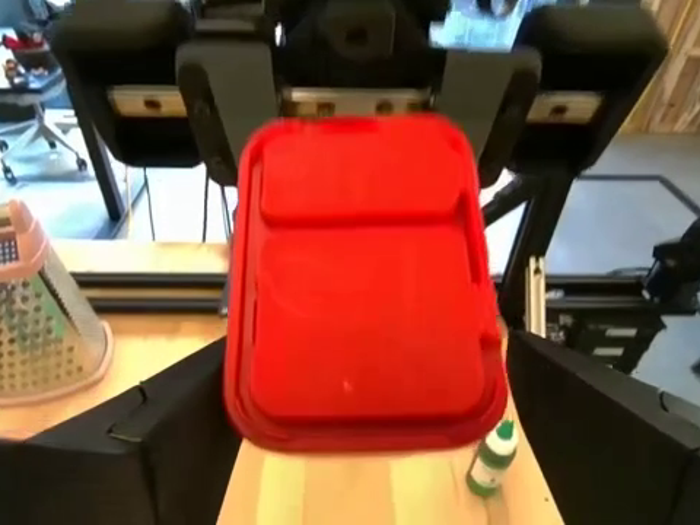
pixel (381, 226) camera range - 0.09 m
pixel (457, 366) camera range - 0.08 m
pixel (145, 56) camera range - 0.14 m
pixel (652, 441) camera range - 0.06 m
